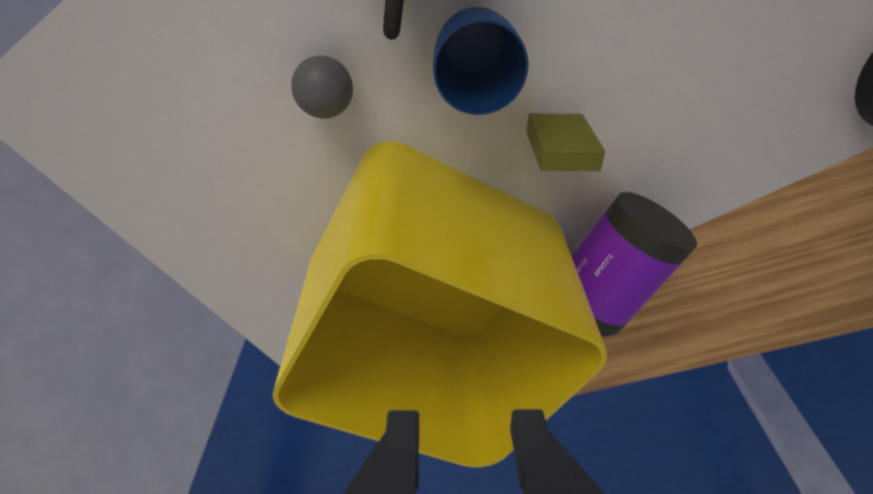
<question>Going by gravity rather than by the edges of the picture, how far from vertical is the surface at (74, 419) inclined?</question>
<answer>0°</answer>
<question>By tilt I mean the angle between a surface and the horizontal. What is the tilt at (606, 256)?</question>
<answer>56°</answer>
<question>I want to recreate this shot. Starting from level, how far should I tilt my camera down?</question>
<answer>53°</answer>
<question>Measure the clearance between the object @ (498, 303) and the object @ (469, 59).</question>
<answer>6.0 cm</answer>
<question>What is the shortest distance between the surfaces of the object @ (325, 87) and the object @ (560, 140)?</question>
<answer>12.4 cm</answer>
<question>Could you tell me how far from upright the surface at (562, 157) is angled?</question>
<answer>90°</answer>
